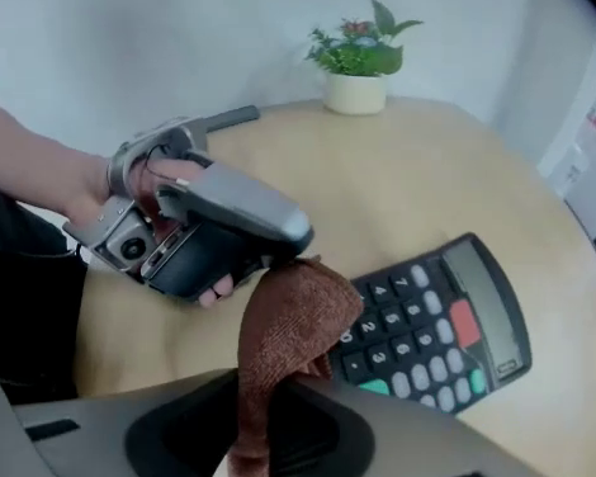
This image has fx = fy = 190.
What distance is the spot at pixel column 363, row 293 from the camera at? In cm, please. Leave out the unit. 13.0
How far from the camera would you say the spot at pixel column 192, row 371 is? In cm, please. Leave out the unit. 11.1
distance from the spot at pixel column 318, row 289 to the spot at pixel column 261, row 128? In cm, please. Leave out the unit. 34.6
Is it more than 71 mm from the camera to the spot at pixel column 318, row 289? Yes.
